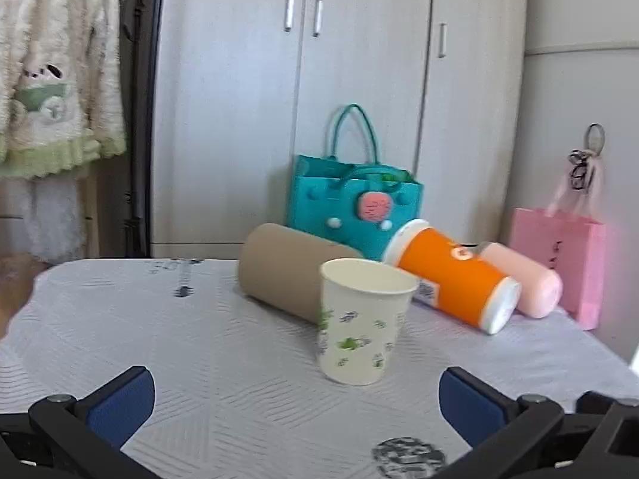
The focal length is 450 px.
To focus on the teal handbag instead of the paper cup @ (367, 295), should a photographer set the lens farther or nearer? farther
Would the teal handbag need a longer hook than the paper cup @ (367, 295) to pull it in to the camera? yes
Would it be a mistake to describe the orange cup @ (460, 284) as being to the left of the teal handbag in this photo? yes
Putting the teal handbag into the spot the orange cup @ (460, 284) currently occupies means moving it which way in the image, right or left? right
If the image is read out row by row starting from the top, is the teal handbag reached before the paper cup @ (367, 295)? yes
